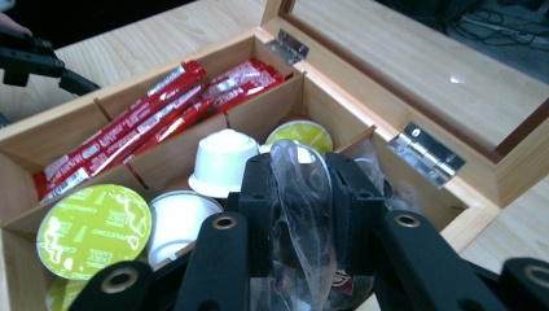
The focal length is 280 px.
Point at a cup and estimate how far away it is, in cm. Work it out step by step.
Location: (227, 148)
Endpoints: (205, 194), (236, 133)
Span in the image = √((236 − 205)² + (194 − 133)²) = 68 px
Real span ≈ 4.3 cm
Distance from the camera = focal length × real span / span in the image = 280 × 4.3 / 68 = 17.7 cm
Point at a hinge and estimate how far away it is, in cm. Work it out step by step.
Location: (433, 160)
Endpoints: (399, 133), (453, 176)
Span in the image = √((453 − 399)² + (176 − 133)²) = 69 px
Real span ≈ 3.8 cm
Distance from the camera = focal length × real span / span in the image = 280 × 3.8 / 69 = 15.4 cm
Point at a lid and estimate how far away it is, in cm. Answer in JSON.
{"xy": [468, 99], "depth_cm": 29.7}
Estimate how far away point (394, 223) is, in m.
0.068
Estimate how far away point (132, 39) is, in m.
0.382
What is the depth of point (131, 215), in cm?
15.8
